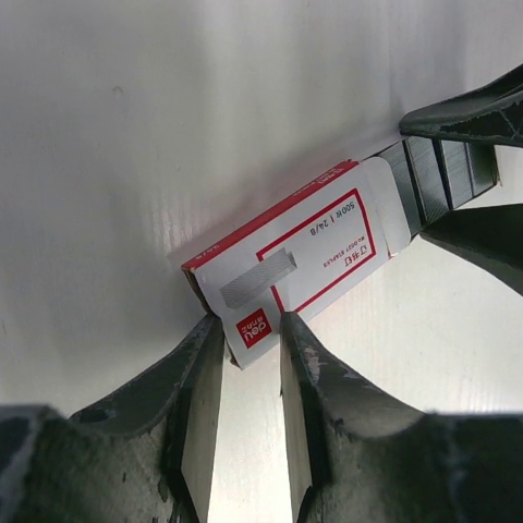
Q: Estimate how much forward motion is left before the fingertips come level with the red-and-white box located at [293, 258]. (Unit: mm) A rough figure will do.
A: roughly 14 mm
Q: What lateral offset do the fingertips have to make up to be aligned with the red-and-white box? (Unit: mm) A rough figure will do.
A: 14 mm right
